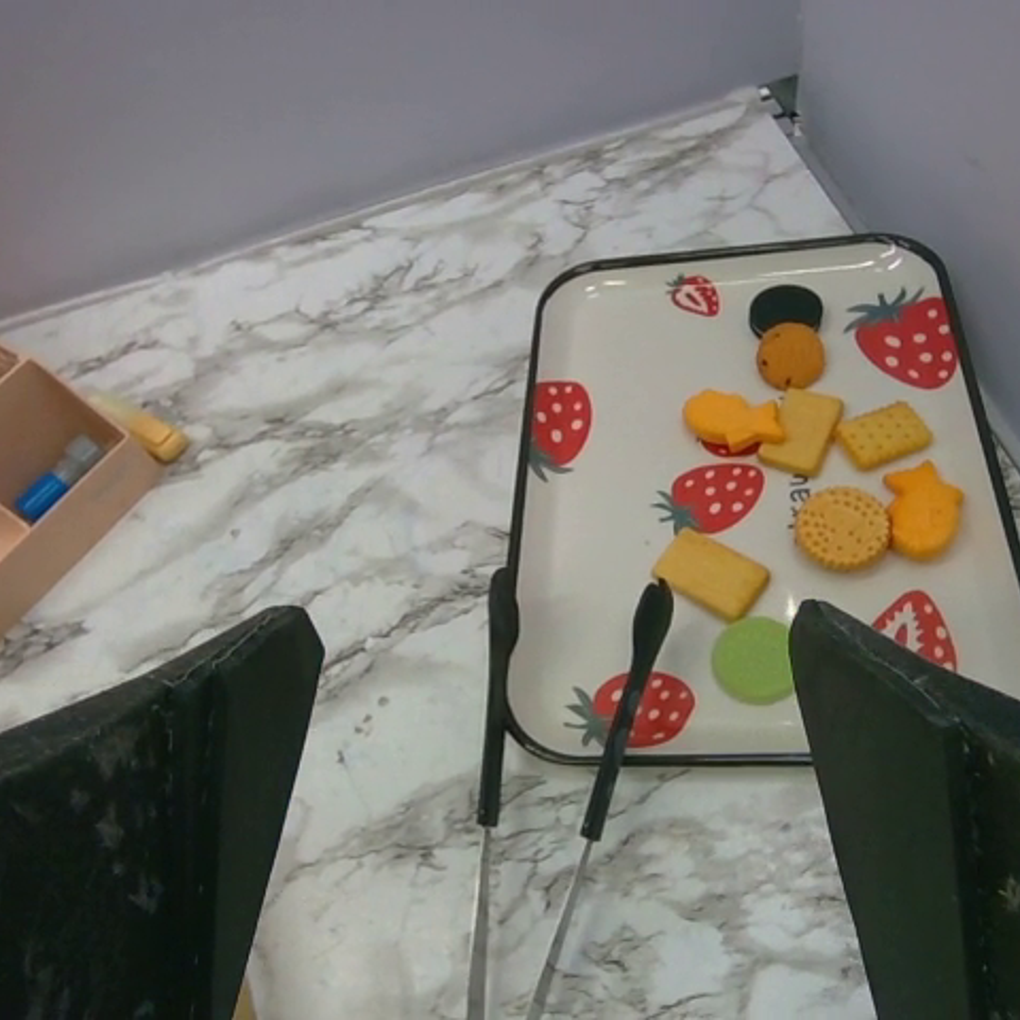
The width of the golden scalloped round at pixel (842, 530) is 47 millimeters.
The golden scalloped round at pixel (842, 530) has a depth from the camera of 434 millimeters.
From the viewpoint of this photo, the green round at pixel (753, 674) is 411 millimeters away.
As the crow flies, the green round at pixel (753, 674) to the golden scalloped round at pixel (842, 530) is 91 millimeters.
